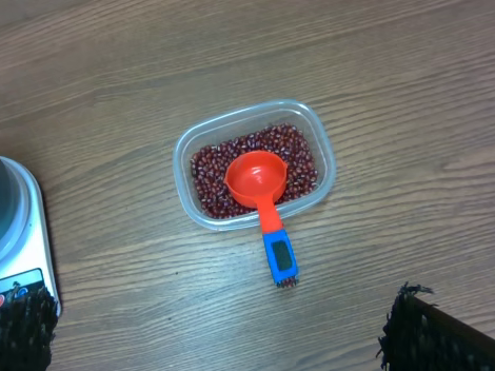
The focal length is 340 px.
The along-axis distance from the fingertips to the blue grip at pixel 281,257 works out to 17.3 cm.
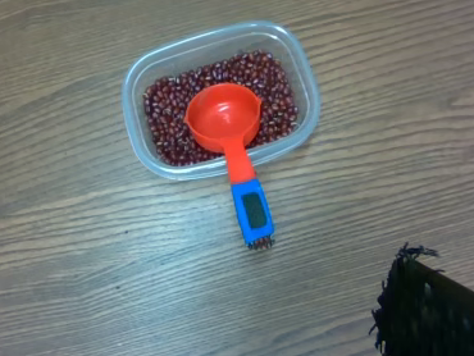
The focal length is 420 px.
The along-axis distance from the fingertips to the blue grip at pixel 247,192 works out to 18.7 cm.
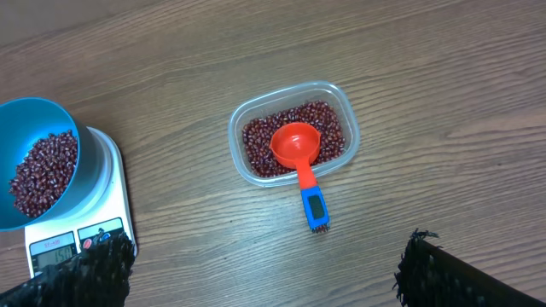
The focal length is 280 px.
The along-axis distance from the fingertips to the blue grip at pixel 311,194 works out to 18.7 cm.
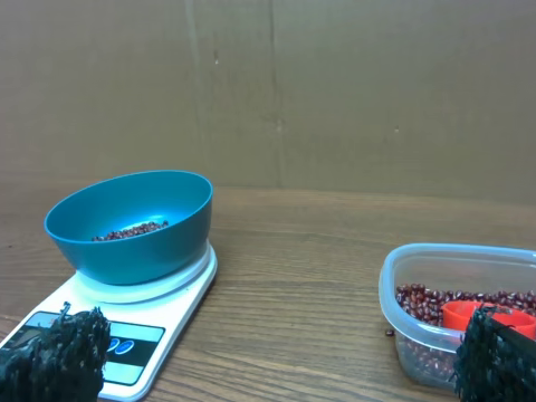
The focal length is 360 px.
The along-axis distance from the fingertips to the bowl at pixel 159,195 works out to 34.9 cm.
